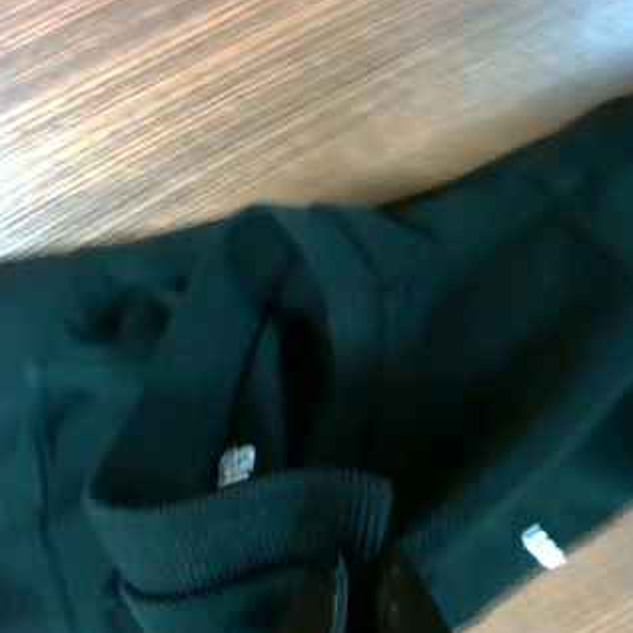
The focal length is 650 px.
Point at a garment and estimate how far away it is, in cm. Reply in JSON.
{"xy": [484, 354], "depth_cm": 22.5}
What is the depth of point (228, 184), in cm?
21.5
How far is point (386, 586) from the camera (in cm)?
7.8
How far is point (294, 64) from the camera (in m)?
0.212
